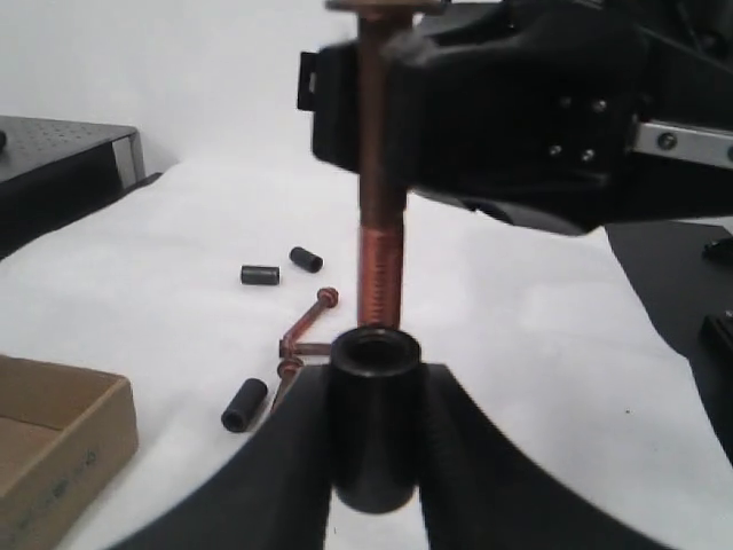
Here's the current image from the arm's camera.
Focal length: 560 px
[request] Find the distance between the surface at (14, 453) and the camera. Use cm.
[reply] 32
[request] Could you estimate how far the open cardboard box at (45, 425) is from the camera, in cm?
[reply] 34
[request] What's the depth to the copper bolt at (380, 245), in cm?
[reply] 11
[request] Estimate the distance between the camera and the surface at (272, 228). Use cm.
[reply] 66
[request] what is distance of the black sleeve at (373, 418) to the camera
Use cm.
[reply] 10
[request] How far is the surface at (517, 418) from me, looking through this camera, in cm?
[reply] 37
